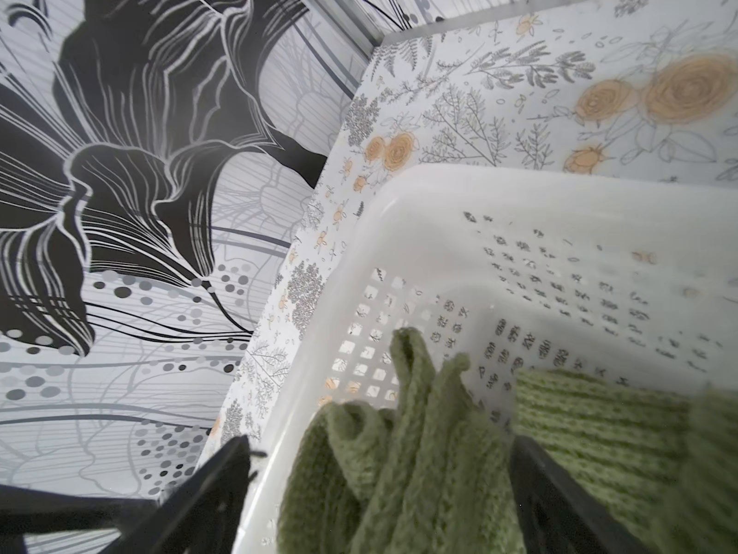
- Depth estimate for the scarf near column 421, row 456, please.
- about 127 millimeters
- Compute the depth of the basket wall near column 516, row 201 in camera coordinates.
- about 111 millimeters
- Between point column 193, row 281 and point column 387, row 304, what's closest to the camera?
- point column 387, row 304
